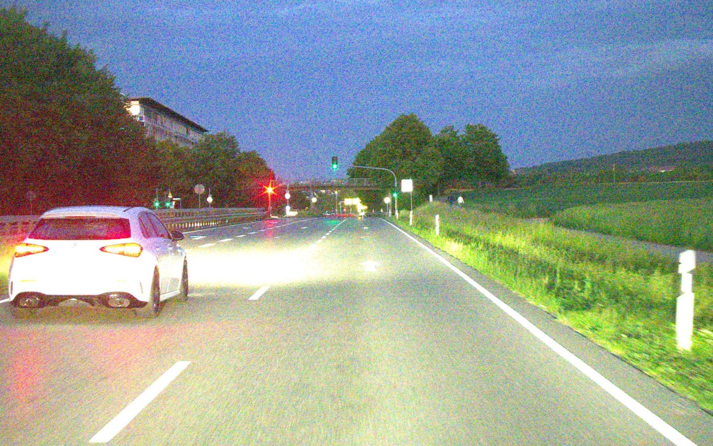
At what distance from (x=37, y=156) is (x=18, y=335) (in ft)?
209

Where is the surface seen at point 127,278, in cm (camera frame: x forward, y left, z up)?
(1543, 260, -63)

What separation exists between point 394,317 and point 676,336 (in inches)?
149

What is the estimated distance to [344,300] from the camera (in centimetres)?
1977

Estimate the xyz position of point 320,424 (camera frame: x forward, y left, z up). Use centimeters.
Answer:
(915, 24, -134)

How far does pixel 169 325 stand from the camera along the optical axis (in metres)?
15.9

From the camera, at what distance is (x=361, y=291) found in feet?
70.7

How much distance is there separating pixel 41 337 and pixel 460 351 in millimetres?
4538

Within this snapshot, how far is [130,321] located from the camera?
1638cm

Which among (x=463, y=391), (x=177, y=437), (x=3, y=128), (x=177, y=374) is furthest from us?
(x=3, y=128)

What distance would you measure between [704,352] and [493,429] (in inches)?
211

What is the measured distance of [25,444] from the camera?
8393 millimetres

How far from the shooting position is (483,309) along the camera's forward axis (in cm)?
1822

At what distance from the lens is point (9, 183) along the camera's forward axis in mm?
75860

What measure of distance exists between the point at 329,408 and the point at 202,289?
499 inches

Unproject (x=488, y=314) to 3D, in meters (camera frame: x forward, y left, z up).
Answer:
(17.75, -1.72, -1.18)

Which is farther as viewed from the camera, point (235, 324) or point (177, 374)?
point (235, 324)

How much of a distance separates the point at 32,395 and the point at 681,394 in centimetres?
501

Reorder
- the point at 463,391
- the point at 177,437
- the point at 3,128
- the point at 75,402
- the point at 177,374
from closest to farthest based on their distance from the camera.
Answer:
1. the point at 177,437
2. the point at 75,402
3. the point at 463,391
4. the point at 177,374
5. the point at 3,128

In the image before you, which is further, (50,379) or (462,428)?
(50,379)

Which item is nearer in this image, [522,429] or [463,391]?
[522,429]

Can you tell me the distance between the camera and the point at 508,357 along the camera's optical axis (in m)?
12.9

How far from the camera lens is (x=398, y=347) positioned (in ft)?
45.2
